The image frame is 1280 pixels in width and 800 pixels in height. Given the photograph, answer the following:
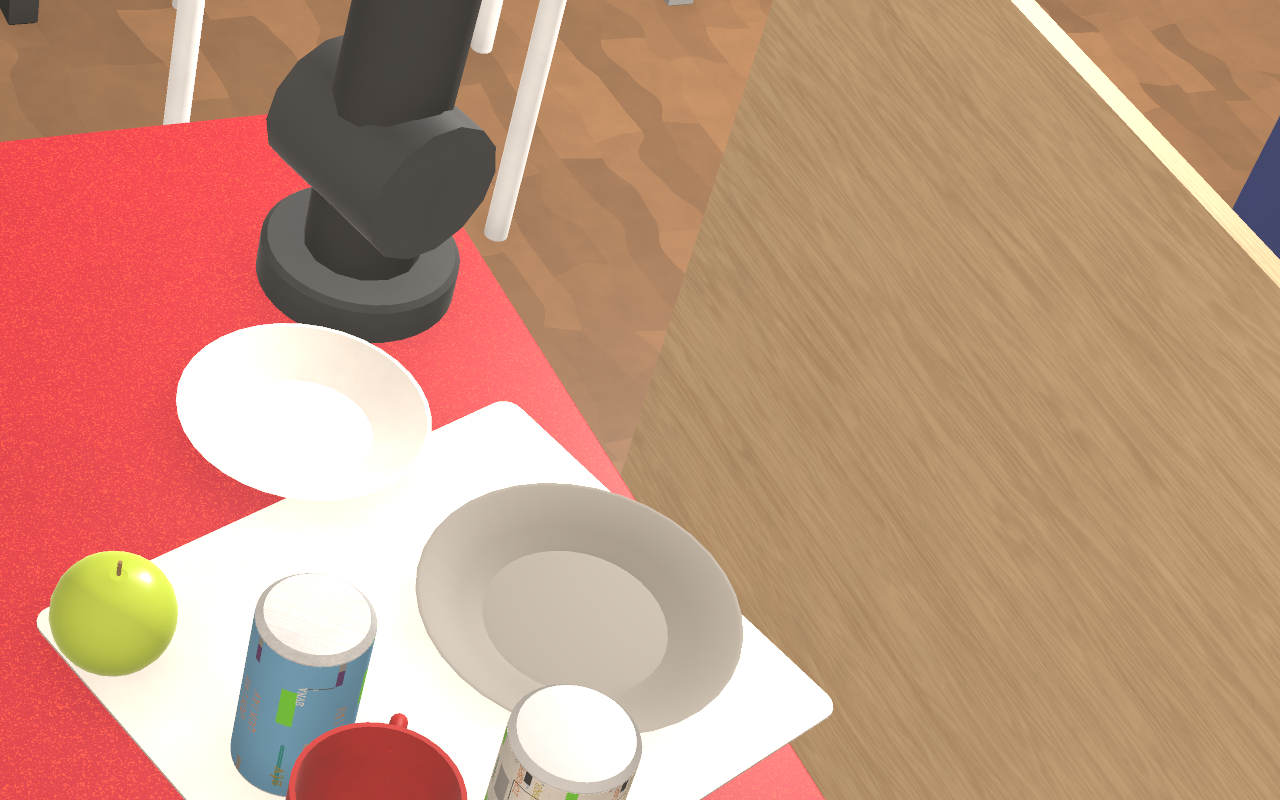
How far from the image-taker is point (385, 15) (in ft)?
4.817

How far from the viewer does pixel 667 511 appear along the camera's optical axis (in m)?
2.252

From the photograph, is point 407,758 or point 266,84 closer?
point 407,758

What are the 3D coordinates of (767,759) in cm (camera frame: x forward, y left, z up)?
(141.9, -7.7, -21.8)

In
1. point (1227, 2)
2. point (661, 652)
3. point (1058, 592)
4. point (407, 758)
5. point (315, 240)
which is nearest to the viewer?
point (407, 758)

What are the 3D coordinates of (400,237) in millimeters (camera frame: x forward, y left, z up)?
(1555, 159, 108)

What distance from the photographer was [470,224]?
9.017ft

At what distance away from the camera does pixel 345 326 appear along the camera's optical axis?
159.2 centimetres

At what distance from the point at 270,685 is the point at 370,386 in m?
0.347

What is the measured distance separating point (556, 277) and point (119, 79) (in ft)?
1.913

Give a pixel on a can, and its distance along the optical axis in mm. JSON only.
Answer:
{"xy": [300, 673], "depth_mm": 1239}

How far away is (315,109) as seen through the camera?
154.0cm

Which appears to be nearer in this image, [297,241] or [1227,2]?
[297,241]

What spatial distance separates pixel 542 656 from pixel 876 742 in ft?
2.088

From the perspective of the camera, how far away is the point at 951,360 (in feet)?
5.955

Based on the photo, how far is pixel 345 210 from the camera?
5.064 feet

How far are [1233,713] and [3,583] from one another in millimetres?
817

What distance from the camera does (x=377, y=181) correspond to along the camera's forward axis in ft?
4.948
